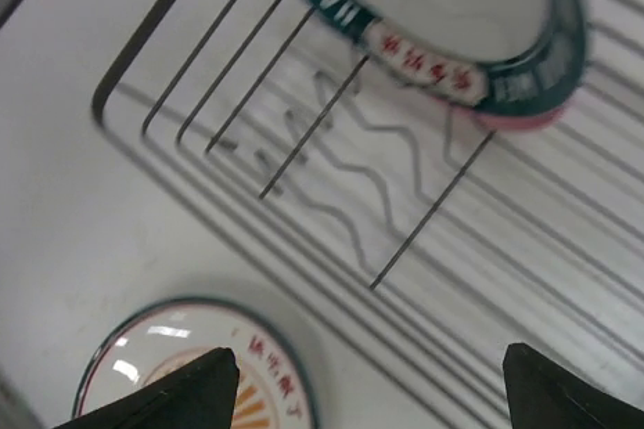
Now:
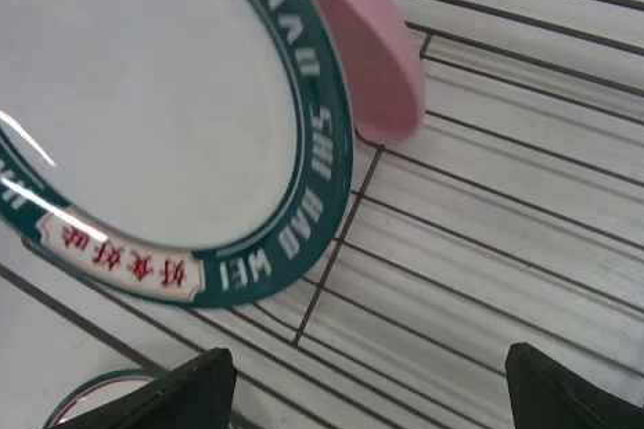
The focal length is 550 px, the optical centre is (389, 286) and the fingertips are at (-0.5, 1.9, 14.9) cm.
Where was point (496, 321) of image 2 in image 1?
[554, 307]
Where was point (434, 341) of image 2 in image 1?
[496, 314]
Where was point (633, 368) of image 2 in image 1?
out of view
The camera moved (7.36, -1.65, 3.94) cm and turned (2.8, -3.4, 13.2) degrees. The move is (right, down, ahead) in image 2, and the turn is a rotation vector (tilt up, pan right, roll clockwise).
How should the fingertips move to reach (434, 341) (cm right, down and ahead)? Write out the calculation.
In image 1: (496, 314)
Lens distortion: small
Without the rotation = (496, 314) rotated by (-2.8, 3.4, -13.2) degrees = (537, 312)
Disparity in x = 537 - 434 = 103 px
Pixels from centre = 537 - 389 = 148 px
Depth = (focal length * move right - pixels from centre * move ahead) / disparity = (550 * 7.36 - 148 * 3.94) / 103 = (4048 - 583.12) / 103 = 3464.88 / 103 = 33.6 cm
Right of the camera = (x - centre x) * depth / focal length = (434 - 389) * 33.6 / 550 = 2.7 cm
Down from the camera = (y - centre y) * depth / focal length = (341 - 286) * 33.6 / 550 = 3.4 cm
From the fingertips = (right, down, depth) - fingertips = (2.7, 3.4, 33.6) - (-0.5, 1.9, 14.9) = (3.2, 1.5, 18.7) cm
Would closing now pinch that exact spot? no
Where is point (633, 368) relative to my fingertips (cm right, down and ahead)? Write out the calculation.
In image 1: out of view, so can't triangulate
Depth: about 29.2 cm
Right of the camera: about 13.1 cm
Down from the camera: about 4.4 cm
From the fingertips = (right, down, depth) - fingertips = (13.1, 4.4, 29.2) - (-0.5, 1.9, 14.9) = (13.6, 2.5, 14.3) cm
Would closing now pinch that exact spot? no
